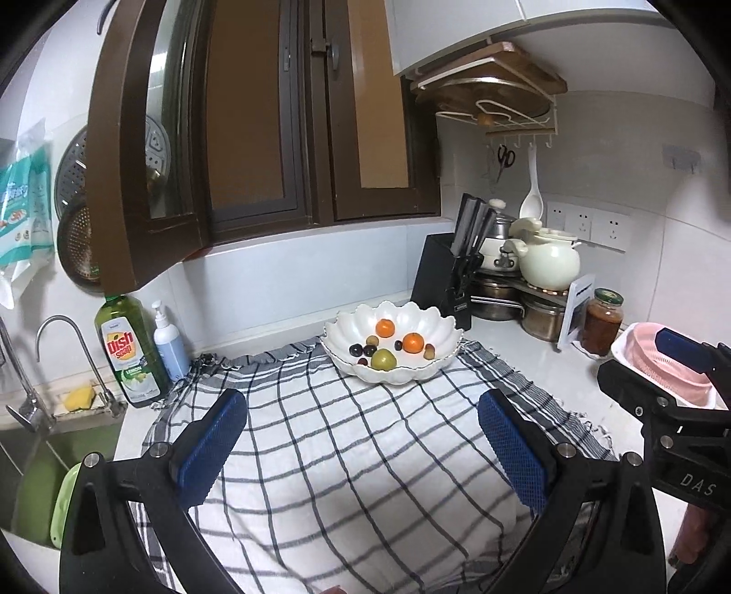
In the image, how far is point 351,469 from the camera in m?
0.34

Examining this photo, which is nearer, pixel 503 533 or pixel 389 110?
pixel 503 533

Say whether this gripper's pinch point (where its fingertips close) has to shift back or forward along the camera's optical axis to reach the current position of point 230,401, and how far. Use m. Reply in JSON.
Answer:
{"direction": "back", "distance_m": 0.034}

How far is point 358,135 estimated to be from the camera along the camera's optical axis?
2.121 feet

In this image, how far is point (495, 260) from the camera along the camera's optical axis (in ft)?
2.17

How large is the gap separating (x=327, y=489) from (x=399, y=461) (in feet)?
0.34

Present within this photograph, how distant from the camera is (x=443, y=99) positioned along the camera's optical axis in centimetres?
47.8

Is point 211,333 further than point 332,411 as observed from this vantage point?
Yes

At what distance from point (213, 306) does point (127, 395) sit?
28.3cm

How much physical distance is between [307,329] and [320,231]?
0.24 m

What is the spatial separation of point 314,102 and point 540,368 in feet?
2.67

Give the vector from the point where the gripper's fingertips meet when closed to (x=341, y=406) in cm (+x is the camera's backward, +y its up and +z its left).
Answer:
(-32.8, -12.8, 3.4)

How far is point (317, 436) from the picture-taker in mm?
397

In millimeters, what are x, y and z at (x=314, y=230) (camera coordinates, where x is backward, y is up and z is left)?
(-653, 193, 115)

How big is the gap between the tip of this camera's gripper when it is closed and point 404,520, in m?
0.25

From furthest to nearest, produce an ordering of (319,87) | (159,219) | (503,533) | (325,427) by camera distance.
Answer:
(319,87)
(325,427)
(159,219)
(503,533)

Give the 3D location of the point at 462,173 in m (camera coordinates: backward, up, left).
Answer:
(-0.736, 0.413, -0.302)

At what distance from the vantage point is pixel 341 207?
687 mm

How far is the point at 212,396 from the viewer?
1.575ft

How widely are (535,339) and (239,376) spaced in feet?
2.27

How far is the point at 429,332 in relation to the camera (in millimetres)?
623

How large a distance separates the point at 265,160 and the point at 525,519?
88.9 centimetres

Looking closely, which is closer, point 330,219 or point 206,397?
point 206,397

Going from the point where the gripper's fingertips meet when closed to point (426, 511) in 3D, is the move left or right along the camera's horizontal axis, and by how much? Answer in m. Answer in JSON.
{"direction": "right", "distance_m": 0.077}

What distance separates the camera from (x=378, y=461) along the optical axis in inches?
13.70

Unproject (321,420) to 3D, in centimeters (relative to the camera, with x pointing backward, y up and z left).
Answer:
(-42.9, -17.7, 6.5)

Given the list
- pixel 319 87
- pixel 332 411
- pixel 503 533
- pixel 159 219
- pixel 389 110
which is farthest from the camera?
pixel 389 110
